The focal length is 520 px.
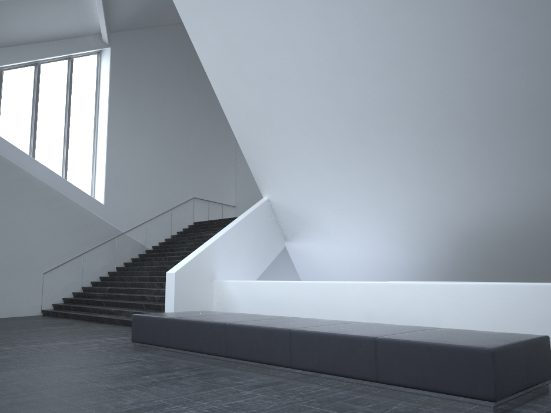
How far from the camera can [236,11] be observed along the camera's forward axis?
11.1 meters

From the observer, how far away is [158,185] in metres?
21.0

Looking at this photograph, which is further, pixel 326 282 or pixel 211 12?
pixel 211 12

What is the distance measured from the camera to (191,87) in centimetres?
2335

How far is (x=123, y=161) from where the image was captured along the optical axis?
63.3 feet

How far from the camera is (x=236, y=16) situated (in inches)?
442

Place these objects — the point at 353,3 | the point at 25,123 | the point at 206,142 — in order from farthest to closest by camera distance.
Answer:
1. the point at 206,142
2. the point at 25,123
3. the point at 353,3

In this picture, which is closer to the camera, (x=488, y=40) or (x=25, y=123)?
(x=488, y=40)

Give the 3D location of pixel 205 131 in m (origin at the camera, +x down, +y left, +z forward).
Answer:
(-3.46, 3.24, 24.10)

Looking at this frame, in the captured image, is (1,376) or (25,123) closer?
(1,376)

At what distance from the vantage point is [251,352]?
6390 millimetres

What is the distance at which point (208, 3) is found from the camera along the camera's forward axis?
451 inches

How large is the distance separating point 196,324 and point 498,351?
159 inches

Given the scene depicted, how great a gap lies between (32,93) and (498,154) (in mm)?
14169

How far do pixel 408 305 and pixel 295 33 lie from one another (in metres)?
5.73

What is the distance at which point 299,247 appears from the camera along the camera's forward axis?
18269 mm

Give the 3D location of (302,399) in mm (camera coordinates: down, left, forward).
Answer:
(1852, -259, 5006)

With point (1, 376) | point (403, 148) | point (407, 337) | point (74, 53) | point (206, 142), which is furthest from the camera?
point (206, 142)

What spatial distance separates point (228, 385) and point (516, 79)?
646cm

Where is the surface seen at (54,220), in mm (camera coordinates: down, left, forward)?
(431, 7032, 16462)

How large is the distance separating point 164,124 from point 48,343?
13.8 meters

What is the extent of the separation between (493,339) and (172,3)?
1910 cm

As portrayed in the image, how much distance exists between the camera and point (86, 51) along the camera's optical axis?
18.3 meters
